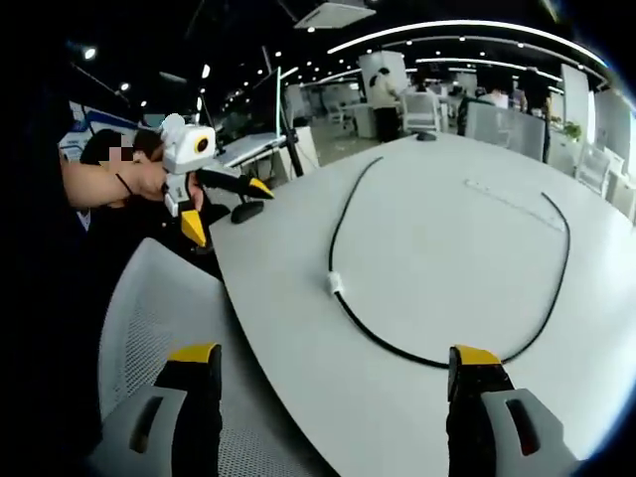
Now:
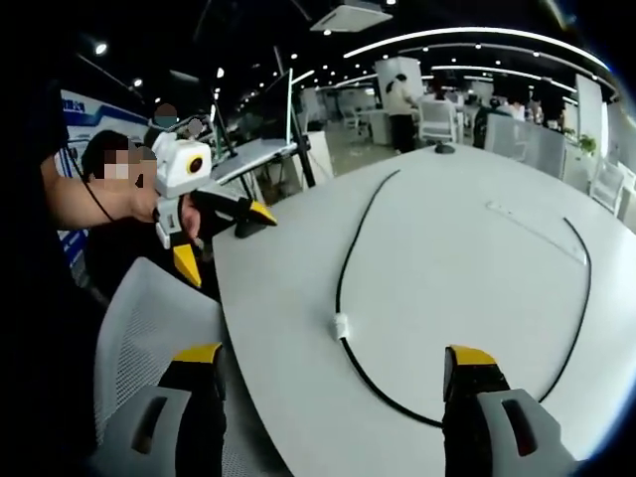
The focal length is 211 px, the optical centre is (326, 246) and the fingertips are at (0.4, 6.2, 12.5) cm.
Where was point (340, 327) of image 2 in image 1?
[334, 283]
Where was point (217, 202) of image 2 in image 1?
[219, 179]
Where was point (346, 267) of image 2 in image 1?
[335, 239]
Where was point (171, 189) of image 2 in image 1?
[179, 166]
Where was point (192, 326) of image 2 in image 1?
[196, 302]
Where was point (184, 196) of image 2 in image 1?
[190, 173]
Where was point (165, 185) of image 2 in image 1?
[174, 162]
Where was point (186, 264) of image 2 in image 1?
[193, 226]
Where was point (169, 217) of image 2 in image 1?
[177, 189]
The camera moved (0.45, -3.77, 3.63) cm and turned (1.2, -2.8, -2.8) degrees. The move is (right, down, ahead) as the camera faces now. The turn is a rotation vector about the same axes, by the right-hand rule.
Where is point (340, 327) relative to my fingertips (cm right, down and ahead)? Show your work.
In image 1: (334, 283)
Lens distortion: too large to triangulate
Depth ≈ 23.5 cm
Right of the camera ≈ 1.6 cm
Down from the camera ≈ 9.5 cm
Offset = (right, down, depth) - fingertips = (1.6, 9.5, 23.5) - (0.4, 6.2, 12.5) = (1.2, 3.3, 11.0) cm
Would closing now pinch that exact spot? no
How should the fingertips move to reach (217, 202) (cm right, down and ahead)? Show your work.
In image 1: (219, 179)
Lens distortion: too large to triangulate
Depth ≈ 26.3 cm
Right of the camera ≈ -15.4 cm
Down from the camera ≈ -6.3 cm
Offset = (right, down, depth) - fingertips = (-15.4, -6.3, 26.3) - (0.4, 6.2, 12.5) = (-15.8, -12.5, 13.8) cm
Would closing now pinch that exact spot? no
